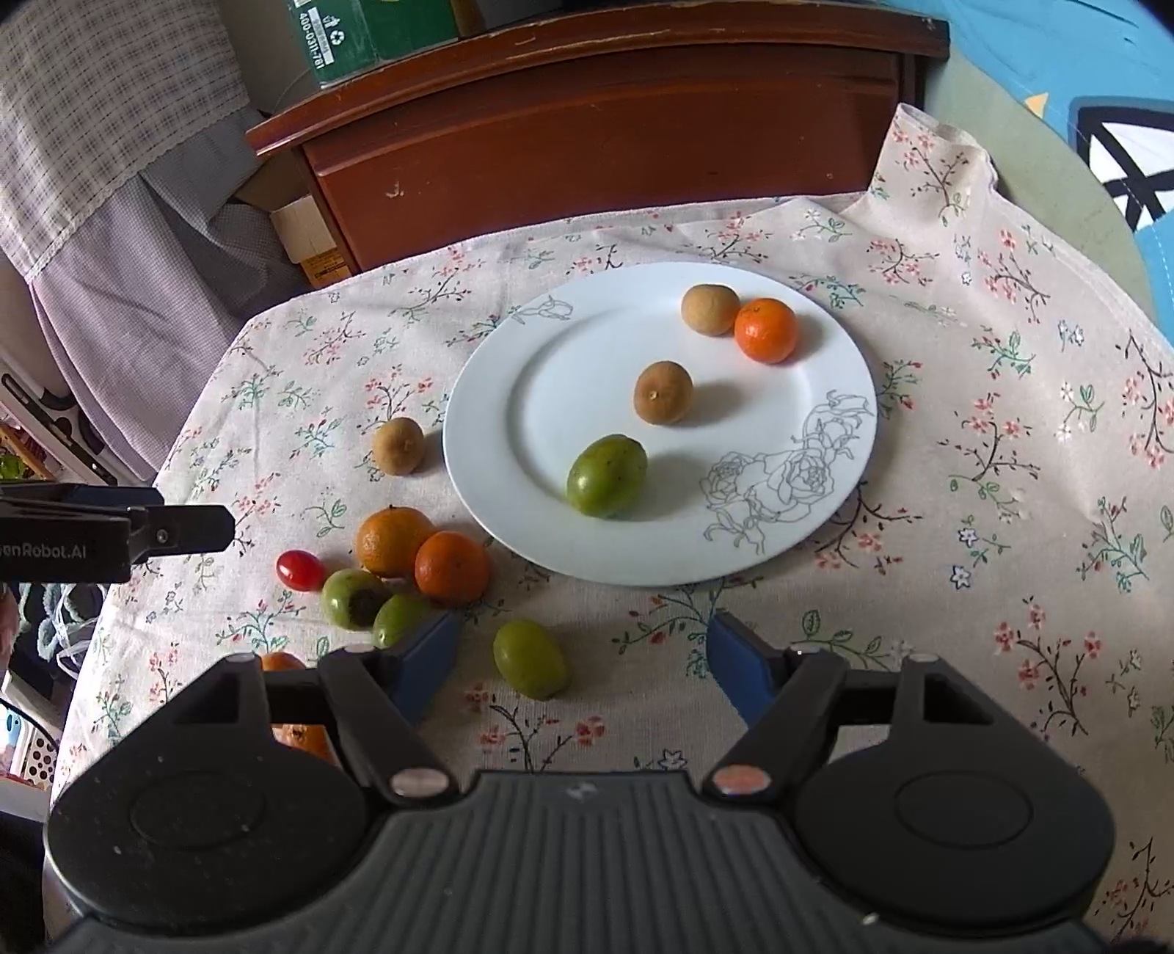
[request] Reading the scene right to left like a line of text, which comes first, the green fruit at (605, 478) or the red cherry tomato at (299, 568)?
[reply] the green fruit
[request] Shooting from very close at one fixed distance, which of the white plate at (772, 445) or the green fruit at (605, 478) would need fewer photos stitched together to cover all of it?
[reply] the green fruit
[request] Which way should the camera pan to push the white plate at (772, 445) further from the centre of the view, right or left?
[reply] left
